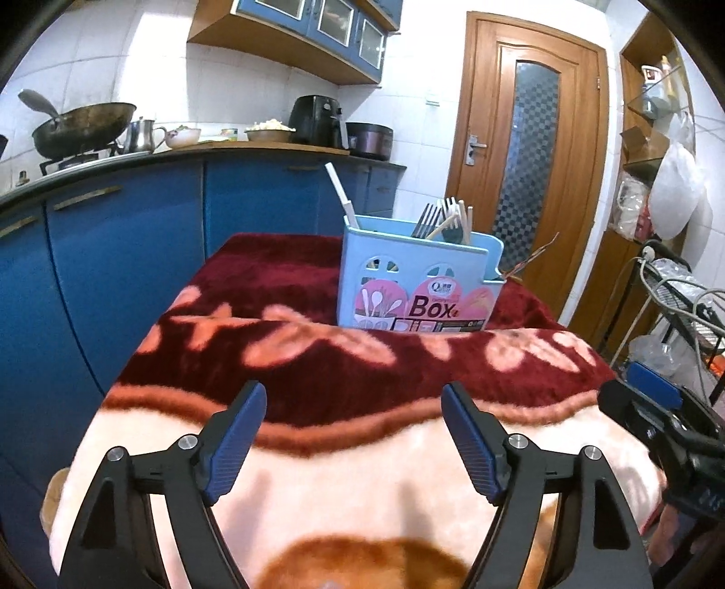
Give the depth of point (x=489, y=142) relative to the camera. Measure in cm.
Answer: 118.2 cm
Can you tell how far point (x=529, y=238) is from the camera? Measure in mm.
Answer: 1296 mm
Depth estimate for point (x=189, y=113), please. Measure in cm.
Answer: 74.8 cm
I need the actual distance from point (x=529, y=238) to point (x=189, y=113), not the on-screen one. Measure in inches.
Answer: 68.8 in
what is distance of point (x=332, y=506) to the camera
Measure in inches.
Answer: 5.1 in
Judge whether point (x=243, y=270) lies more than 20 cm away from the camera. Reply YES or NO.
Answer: YES
